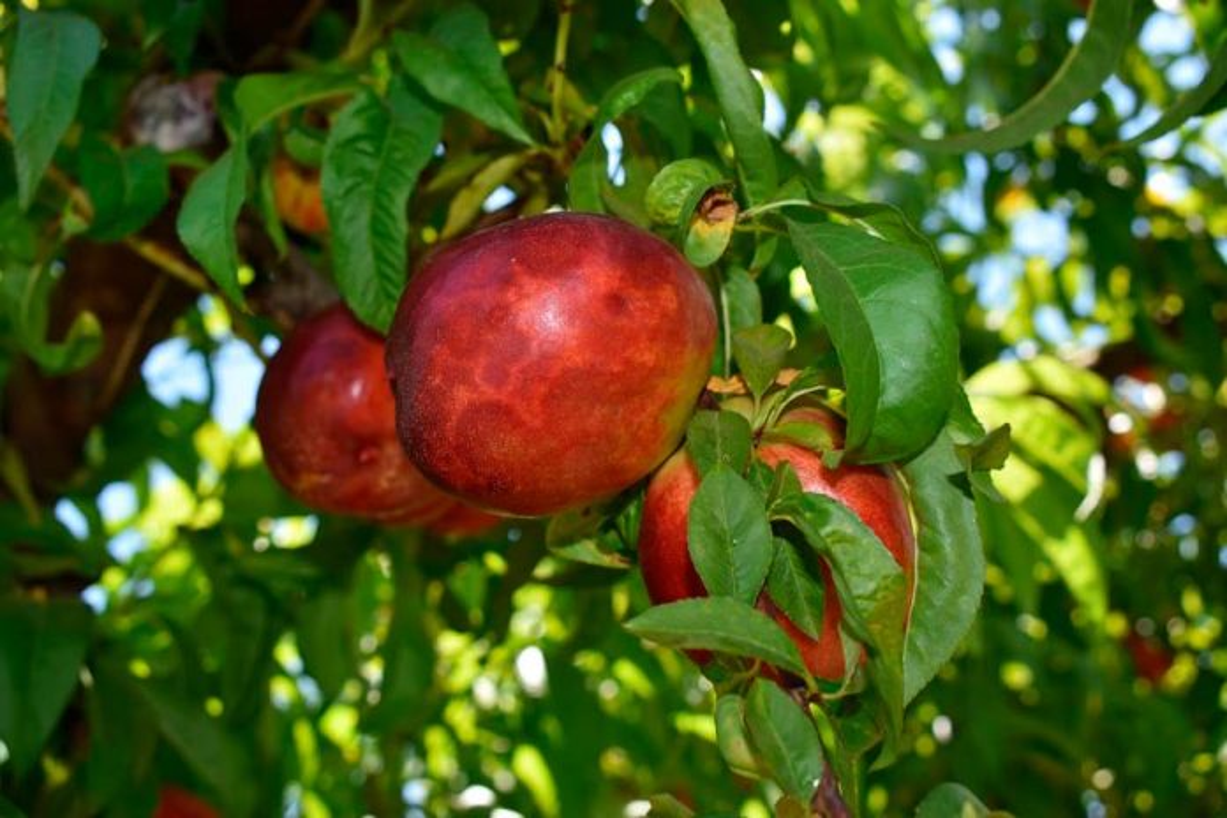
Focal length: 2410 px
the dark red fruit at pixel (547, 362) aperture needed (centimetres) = 7.1
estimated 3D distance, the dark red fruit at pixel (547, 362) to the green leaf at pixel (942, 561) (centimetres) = 9.4
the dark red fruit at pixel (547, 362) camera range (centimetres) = 50.3
